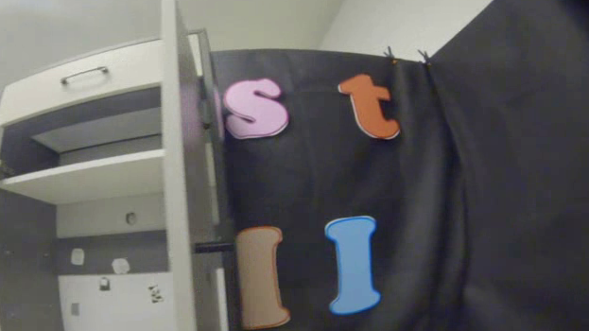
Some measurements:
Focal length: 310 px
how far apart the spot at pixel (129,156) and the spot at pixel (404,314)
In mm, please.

The segment joining the spot at pixel (129,156) and the spot at pixel (404,314) has a length of 914 mm.

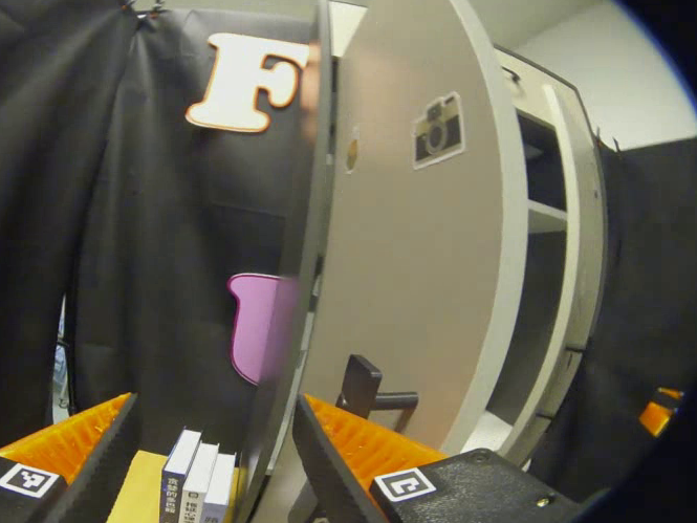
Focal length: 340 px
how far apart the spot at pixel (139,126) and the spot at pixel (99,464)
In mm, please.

The segment joining the spot at pixel (139,126) and the spot at pixel (99,464) has a length of 728 mm.

